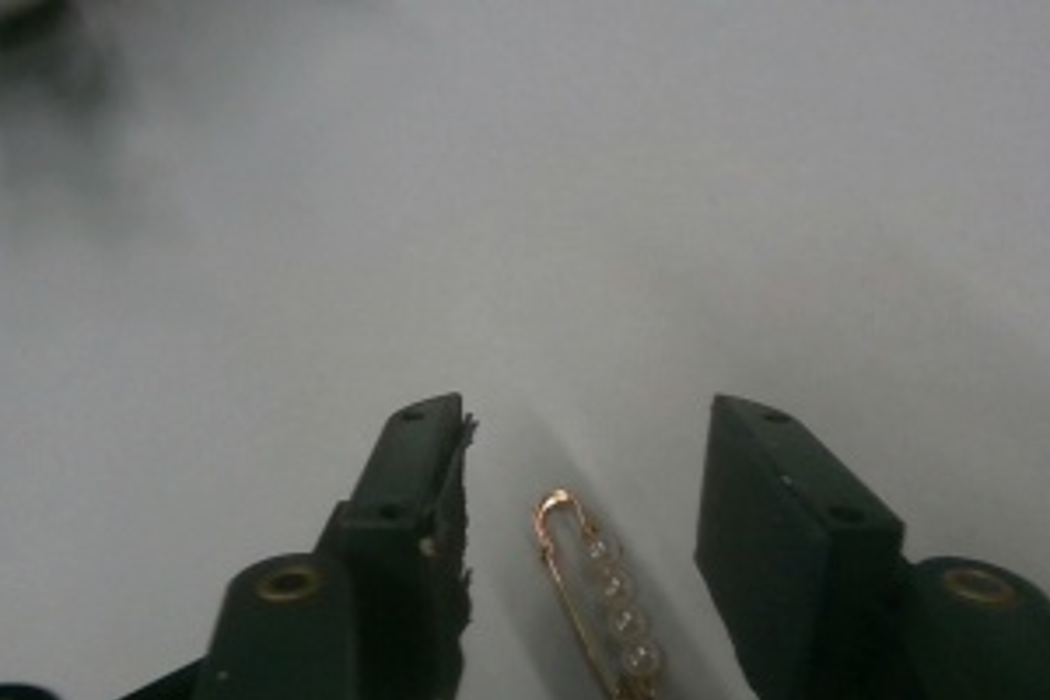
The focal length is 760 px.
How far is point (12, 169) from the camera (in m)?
0.229
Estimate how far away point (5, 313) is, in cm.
19.5
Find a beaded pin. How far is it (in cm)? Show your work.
Pixel: (600, 607)
Edges: (569, 617), (636, 588)
Size in the image = √((636 − 569)² + (617 − 588)²) = 73 px
Real size ≈ 1.2 cm
Distance from the camera = focal length × real size ÷ size in the image = 760 × 1.2 ÷ 73 = 12.5 cm
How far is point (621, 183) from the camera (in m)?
0.171
